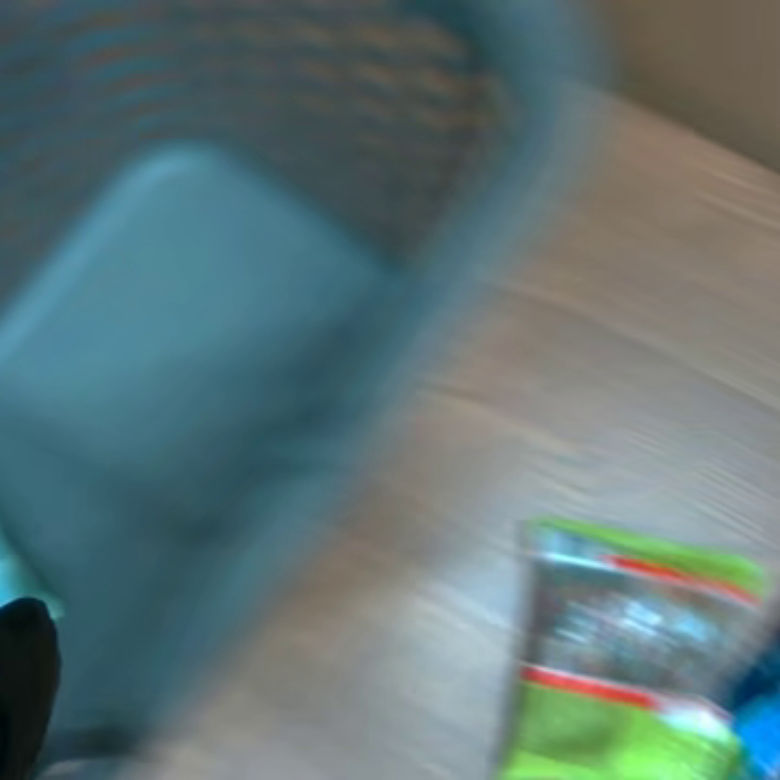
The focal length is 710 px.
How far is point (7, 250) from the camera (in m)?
0.405
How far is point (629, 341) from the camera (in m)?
0.495
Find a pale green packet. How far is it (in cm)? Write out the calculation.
Pixel: (644, 603)
Edge pixels: (528, 648), (728, 672)
Apparent span = √((728 − 528)² + (672 − 648)²) = 201 px
Actual span ≈ 12.7 cm
Distance from the camera = focal length × actual span ÷ apparent span = 710 × 12.7 ÷ 201 = 44.9 cm
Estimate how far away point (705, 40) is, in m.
0.472
